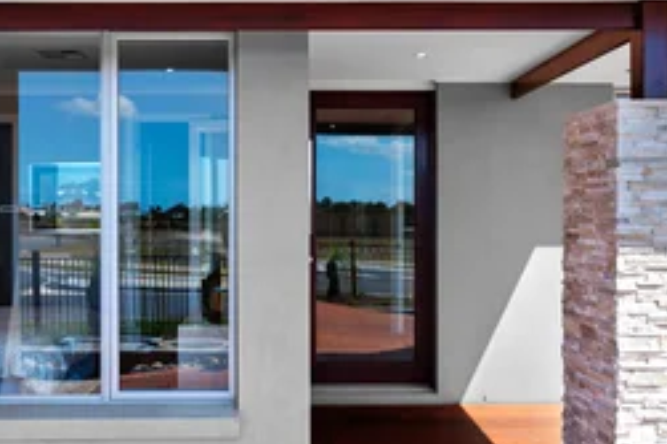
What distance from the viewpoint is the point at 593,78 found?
7784 mm

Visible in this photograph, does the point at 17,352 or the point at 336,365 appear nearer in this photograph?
the point at 17,352

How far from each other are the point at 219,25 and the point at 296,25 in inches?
18.1

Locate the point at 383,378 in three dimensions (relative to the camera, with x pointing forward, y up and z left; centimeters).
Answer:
(831, -147, -46)

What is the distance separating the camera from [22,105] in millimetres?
5653

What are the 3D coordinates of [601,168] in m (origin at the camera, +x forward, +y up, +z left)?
(4.98, 0.30, -1.49)

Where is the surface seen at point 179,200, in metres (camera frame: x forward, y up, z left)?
(5.71, 0.14, 1.02)

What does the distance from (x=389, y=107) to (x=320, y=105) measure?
0.65 m

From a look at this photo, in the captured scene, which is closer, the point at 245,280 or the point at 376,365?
the point at 245,280

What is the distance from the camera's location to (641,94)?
16.3 ft

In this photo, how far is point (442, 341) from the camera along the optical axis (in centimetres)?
805

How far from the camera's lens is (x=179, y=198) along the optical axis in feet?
18.7

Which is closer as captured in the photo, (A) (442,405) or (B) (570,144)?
(B) (570,144)

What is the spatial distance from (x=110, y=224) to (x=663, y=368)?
135 inches

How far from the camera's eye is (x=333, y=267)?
27.9 ft

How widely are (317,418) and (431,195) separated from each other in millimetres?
2294

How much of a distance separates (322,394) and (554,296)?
229 centimetres

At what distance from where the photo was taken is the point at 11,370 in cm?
570

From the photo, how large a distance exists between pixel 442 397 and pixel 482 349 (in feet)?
1.85

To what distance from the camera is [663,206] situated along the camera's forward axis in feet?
15.7

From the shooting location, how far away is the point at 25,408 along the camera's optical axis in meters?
5.52
